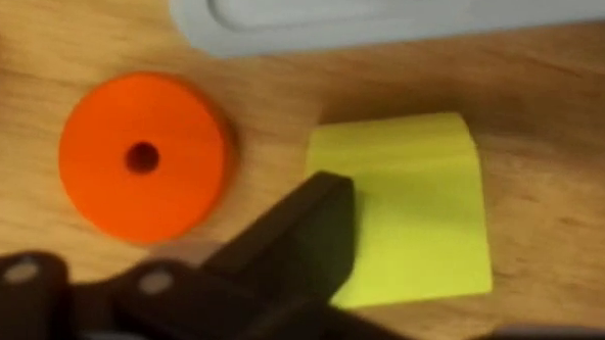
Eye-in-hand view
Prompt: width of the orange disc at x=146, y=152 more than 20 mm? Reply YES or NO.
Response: YES

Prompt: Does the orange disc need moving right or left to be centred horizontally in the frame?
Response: right

